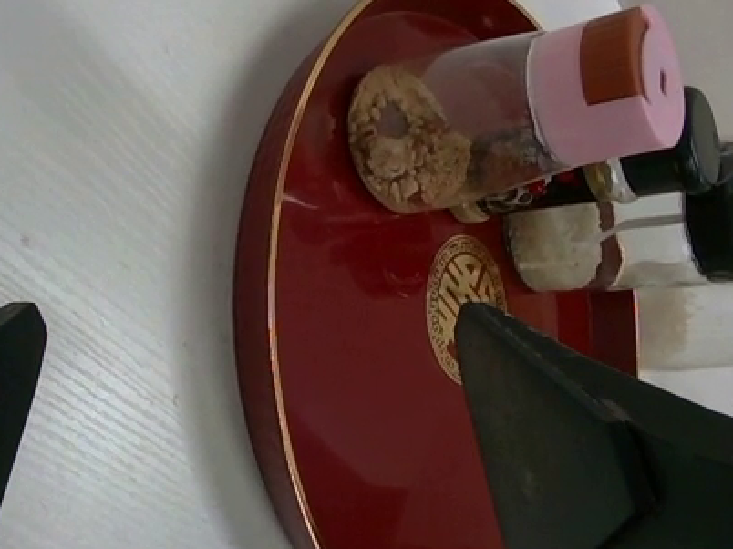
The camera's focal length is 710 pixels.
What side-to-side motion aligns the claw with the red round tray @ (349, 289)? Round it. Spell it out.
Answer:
right four centimetres
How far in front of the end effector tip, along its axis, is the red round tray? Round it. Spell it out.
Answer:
eight centimetres
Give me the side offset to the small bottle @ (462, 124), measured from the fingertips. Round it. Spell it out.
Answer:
right seven centimetres
